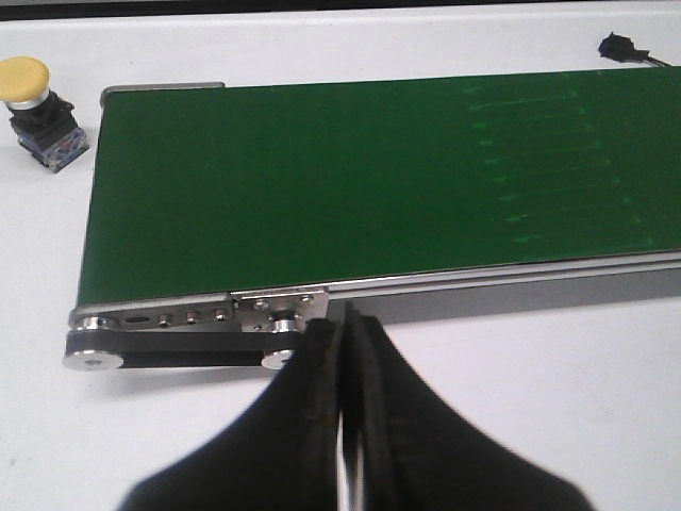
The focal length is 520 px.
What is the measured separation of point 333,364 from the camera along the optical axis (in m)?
0.098

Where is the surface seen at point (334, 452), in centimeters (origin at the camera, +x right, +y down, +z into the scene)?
(-0.1, 3.3, 7.8)

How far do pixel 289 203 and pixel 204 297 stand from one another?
0.074 metres

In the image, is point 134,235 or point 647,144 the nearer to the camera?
point 134,235

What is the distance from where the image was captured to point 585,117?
353 millimetres

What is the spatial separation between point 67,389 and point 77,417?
0.019m

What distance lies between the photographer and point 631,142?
34.4 centimetres

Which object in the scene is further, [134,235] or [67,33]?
[67,33]

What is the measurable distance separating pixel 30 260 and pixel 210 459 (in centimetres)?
34.3

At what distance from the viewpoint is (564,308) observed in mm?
355

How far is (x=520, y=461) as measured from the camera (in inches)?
2.58

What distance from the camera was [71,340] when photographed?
254 mm

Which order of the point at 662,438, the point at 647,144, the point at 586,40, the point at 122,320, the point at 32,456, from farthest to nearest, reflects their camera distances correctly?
1. the point at 586,40
2. the point at 647,144
3. the point at 662,438
4. the point at 32,456
5. the point at 122,320

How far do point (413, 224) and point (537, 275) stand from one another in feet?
0.251

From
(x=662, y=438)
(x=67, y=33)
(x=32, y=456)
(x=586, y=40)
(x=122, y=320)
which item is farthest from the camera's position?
(x=586, y=40)

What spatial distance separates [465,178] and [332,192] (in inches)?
3.27

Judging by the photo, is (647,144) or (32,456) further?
(647,144)

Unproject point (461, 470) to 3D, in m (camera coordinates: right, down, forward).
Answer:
(0.014, 0.029, 0.063)

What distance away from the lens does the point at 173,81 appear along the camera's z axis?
17.47 inches

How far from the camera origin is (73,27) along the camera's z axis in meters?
0.470

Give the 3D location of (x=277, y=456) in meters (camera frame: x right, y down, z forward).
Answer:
(-0.008, 0.028, 0.066)

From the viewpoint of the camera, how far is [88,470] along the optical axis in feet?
0.949

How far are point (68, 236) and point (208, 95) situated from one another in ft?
0.451
